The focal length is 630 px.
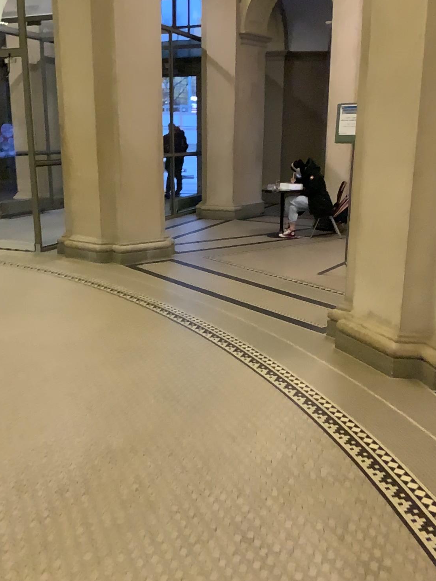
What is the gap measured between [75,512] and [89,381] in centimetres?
140

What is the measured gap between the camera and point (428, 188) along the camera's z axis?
3803 millimetres

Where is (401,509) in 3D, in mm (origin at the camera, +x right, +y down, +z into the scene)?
(757, 904, 2599)

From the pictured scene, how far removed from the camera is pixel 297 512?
2.58 metres

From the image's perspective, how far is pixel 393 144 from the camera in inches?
157

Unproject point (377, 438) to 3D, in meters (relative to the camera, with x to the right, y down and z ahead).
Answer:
(0.82, 0.75, 3.21)

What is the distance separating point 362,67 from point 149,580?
11.7 feet

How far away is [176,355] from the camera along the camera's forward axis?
14.3ft

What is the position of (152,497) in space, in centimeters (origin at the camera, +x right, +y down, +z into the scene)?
(-28, 89, 269)

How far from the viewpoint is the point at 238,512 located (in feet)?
8.45

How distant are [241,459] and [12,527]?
3.55 ft

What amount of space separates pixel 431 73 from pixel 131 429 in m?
2.64

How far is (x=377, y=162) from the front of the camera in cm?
419

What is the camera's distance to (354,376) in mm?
4039

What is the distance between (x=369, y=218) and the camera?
4.34 meters

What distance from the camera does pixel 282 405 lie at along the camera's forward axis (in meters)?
3.61
